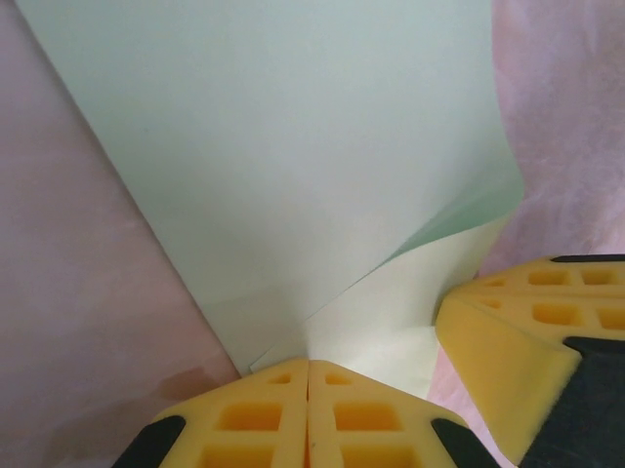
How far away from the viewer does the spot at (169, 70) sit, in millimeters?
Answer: About 61 mm.
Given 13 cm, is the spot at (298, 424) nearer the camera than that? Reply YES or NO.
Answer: YES.
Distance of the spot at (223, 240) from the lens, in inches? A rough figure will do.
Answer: I'd say 3 in.
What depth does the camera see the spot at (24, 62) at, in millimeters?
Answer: The camera is 52 mm from the spot at (24, 62).
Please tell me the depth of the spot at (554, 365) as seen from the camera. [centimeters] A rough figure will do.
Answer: Looks like 7 cm.
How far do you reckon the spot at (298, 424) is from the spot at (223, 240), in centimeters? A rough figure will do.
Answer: ~4 cm
